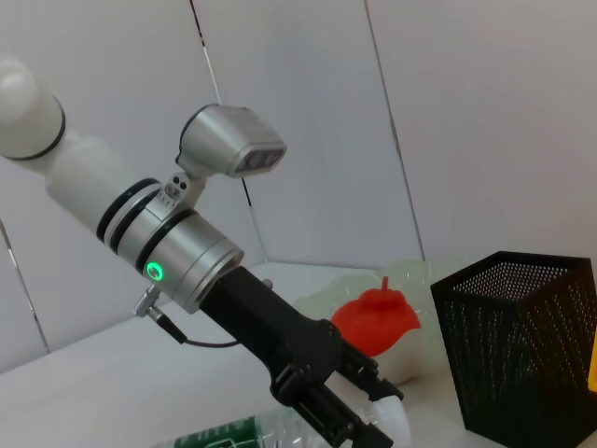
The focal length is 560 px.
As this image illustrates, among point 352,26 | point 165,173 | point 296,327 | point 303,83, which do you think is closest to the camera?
point 296,327

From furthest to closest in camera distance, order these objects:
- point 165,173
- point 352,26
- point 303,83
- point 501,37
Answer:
point 165,173 > point 303,83 > point 352,26 > point 501,37

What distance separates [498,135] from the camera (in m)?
0.610

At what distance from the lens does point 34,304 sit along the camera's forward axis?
86.6 centimetres

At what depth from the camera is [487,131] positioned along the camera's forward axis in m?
0.619

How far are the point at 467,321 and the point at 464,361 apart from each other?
3.3 cm

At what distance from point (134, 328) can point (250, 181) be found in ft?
1.096

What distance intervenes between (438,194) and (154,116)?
513 millimetres

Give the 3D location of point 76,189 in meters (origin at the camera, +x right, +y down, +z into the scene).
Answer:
(-0.138, -0.021, 0.345)

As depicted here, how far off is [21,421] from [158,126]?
0.514m

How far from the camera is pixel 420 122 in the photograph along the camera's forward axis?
2.252ft

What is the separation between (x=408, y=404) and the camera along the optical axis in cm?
45.4

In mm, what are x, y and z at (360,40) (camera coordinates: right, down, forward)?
(71, -234, 719)

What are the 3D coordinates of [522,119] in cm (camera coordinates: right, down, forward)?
(22.3, -10.9, 58.2)

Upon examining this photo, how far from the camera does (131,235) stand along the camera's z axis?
1.121 ft

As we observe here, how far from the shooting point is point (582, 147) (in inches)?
21.43

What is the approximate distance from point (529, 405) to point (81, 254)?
0.747 metres

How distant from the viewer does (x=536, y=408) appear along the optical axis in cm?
33.7

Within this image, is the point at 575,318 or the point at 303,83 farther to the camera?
the point at 303,83

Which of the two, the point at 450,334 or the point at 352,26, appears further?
the point at 352,26

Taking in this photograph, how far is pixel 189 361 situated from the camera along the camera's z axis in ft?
2.211

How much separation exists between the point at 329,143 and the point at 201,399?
422 mm

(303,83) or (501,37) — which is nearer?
(501,37)
